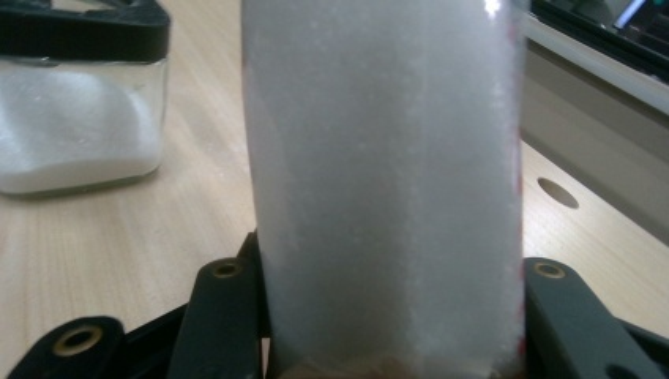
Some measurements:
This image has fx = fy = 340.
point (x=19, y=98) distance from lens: 13 cm
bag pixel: (x=387, y=182)
